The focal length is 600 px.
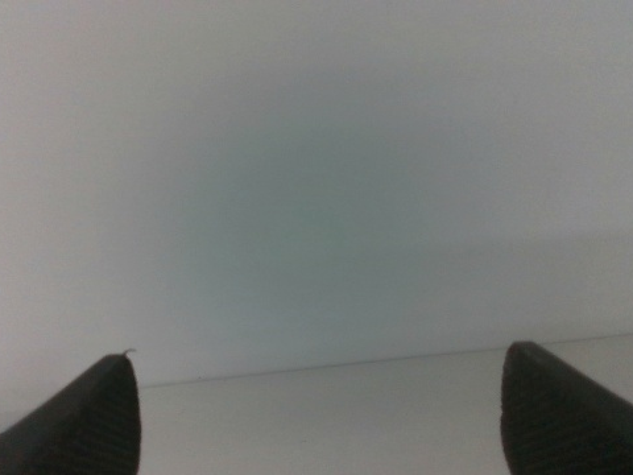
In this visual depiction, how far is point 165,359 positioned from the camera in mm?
752

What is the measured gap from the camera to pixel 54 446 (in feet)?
0.27

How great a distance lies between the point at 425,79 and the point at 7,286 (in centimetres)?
50.9

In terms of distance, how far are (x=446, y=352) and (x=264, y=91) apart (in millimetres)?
432

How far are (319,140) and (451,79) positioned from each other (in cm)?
15.0

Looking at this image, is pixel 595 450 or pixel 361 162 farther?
pixel 361 162

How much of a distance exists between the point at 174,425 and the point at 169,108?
14.41 inches

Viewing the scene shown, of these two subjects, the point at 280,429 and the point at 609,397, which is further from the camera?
the point at 280,429

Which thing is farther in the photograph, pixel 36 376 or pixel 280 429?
pixel 36 376

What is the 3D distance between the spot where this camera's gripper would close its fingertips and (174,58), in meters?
0.52

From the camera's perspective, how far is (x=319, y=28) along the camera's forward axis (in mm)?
581

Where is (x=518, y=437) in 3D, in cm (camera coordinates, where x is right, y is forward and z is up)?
(3.7, 11.1, -3.7)

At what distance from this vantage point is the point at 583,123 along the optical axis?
2.205ft

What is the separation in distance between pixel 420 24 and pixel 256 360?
45.1 cm

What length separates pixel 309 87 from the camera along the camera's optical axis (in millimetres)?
606

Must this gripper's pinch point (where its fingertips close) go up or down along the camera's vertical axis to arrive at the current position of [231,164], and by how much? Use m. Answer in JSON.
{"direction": "up", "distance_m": 0.107}

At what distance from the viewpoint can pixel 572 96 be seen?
2.148 feet

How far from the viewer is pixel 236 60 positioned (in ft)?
1.91

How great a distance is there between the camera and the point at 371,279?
73.6 centimetres

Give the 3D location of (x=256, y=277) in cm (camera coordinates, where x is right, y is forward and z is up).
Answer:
(-7.2, 70.9, -4.8)

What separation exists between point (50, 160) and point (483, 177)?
1.534ft

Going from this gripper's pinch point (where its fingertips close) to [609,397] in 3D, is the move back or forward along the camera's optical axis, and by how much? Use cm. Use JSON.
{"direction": "back", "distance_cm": 2.9}

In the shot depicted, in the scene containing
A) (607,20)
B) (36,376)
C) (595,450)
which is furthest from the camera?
(36,376)

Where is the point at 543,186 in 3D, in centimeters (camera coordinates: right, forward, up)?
(26.7, 70.6, 6.0)

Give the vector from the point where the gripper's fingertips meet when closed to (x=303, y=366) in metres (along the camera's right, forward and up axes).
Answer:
(-0.019, 0.673, -0.142)

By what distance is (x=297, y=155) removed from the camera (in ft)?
2.10

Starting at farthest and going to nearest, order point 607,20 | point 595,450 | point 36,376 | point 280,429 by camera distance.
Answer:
point 36,376
point 280,429
point 607,20
point 595,450
